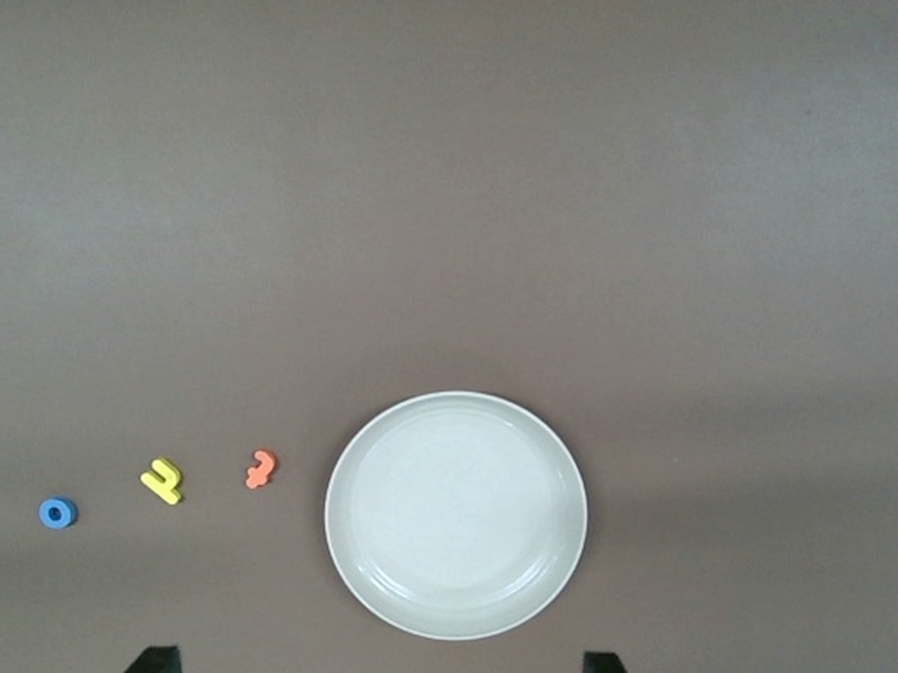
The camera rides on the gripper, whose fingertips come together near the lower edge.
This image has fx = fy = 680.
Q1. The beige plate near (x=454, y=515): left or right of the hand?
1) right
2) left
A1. 1

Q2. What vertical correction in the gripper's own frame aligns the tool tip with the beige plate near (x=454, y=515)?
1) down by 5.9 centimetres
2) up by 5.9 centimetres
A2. 1

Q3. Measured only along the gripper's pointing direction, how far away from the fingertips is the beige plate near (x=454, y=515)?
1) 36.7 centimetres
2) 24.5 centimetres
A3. 1

